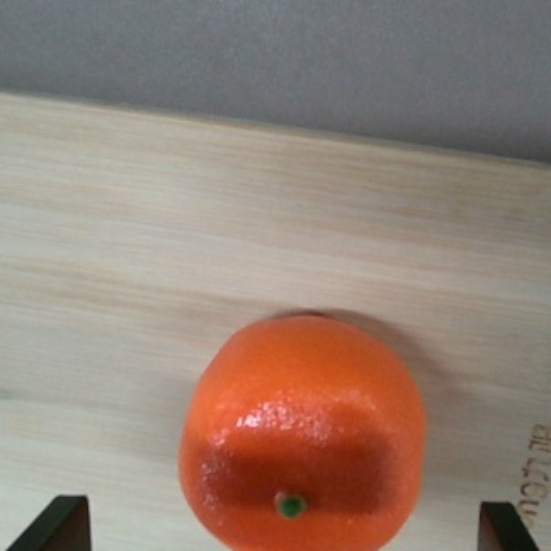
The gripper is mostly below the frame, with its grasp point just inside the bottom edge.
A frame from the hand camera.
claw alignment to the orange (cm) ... right 0.3 and up 1.6
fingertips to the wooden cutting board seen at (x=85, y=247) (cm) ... 11.8
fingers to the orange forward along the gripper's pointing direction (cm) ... 1.5
